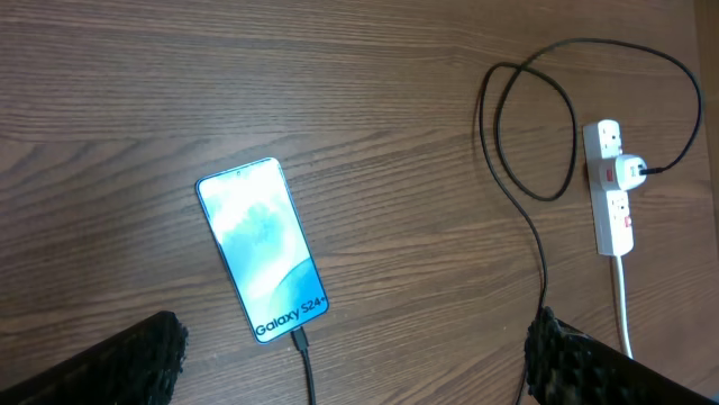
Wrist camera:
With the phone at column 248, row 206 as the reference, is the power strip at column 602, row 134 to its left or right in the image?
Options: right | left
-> right
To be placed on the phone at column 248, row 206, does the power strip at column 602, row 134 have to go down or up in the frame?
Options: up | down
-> down
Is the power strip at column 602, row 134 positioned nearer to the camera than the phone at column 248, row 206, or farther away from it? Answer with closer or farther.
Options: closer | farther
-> farther
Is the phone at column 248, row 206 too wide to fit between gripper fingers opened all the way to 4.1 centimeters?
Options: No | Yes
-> Yes
